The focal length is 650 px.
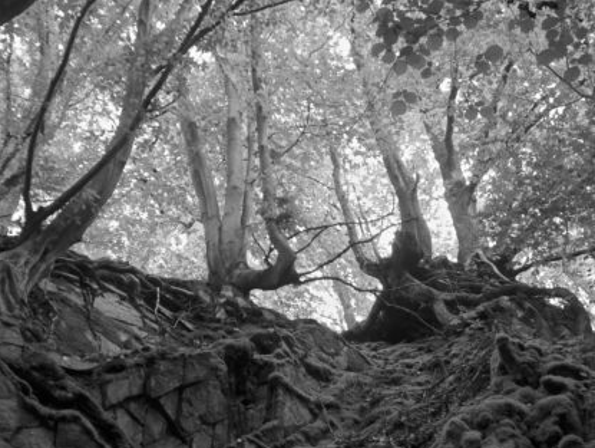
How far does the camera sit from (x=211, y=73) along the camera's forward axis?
1859cm

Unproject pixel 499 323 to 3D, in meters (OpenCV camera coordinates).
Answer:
(2.84, 1.42, 9.52)

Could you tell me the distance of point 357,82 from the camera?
16271 millimetres

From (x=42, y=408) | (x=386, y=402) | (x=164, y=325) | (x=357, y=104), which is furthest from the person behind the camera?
(x=357, y=104)

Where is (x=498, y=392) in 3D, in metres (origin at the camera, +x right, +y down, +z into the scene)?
(2.09, 1.77, 7.03)

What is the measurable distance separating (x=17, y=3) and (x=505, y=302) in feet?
29.9

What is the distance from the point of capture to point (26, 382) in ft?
21.7

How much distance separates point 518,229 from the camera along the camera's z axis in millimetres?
11668

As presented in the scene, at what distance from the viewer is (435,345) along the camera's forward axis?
38.9ft

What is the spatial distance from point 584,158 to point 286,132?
7.79m

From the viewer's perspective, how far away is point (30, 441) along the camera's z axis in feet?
19.6

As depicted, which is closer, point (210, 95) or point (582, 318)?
point (582, 318)

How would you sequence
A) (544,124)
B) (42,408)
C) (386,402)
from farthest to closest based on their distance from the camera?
(544,124)
(386,402)
(42,408)

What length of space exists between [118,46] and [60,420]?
8.53 meters

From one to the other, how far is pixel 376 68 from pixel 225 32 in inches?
276

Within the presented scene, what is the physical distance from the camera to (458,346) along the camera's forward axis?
10.3m

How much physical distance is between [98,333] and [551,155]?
26.6ft

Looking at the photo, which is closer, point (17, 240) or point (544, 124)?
point (17, 240)

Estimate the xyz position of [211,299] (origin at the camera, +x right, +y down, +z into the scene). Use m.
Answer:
(-1.63, 1.42, 12.05)

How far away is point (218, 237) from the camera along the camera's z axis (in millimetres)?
13839

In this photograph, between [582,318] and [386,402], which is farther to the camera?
[582,318]

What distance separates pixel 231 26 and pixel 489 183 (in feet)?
21.6

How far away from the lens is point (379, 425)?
786 centimetres
